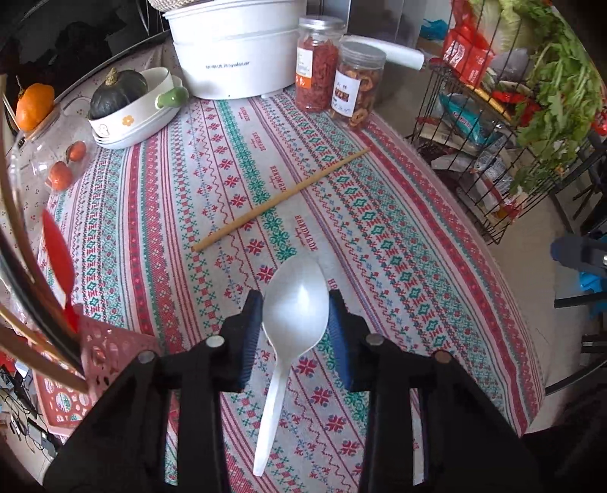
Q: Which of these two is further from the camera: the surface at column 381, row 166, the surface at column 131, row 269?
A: The surface at column 381, row 166.
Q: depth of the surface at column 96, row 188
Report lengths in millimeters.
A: About 245 mm.
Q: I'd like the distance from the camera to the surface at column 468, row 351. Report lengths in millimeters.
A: About 156 mm.
